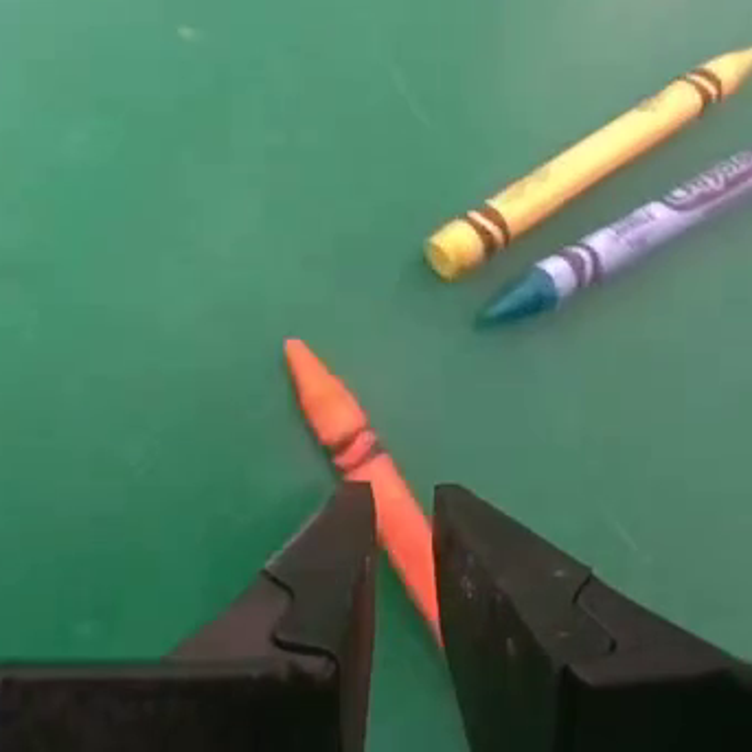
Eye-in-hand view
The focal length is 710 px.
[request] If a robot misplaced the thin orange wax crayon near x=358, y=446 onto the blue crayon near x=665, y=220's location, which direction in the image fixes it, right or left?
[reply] Left
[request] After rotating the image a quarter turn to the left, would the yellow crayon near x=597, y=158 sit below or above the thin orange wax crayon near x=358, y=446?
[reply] Above
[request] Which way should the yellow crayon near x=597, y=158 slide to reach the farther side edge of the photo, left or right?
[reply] Left
